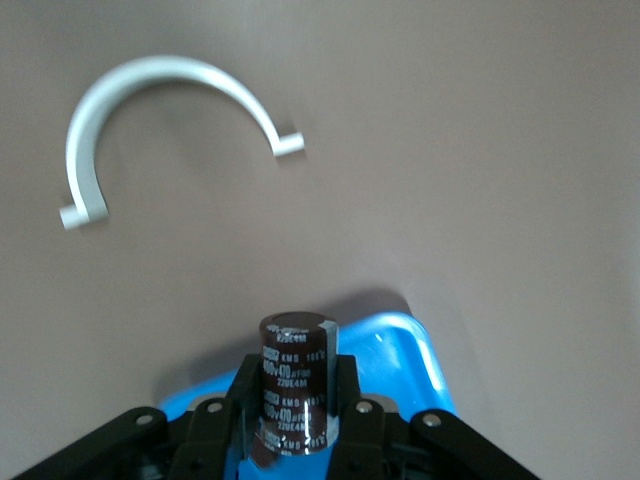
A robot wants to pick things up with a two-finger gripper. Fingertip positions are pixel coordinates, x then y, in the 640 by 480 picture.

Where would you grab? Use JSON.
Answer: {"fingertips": [[136, 55], [153, 97]]}

